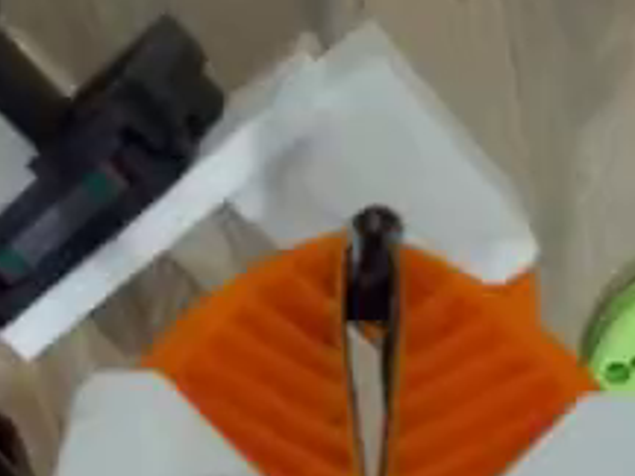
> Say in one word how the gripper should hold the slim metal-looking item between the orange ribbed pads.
Gently
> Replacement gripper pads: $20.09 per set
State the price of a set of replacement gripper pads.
A set of replacement gripper pads costs $20.09.
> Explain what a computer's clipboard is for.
It temporarily holds copied or cut data so that it can be pasted elsewhere.
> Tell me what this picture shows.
A gripper with orange ribbed fingers is over a wood-look surface, near a slim dark-tipped item, white pieces, a black object and part of a lime-green round object.
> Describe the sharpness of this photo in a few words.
Blurry and low in detail
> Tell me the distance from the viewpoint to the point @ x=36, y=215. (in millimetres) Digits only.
198
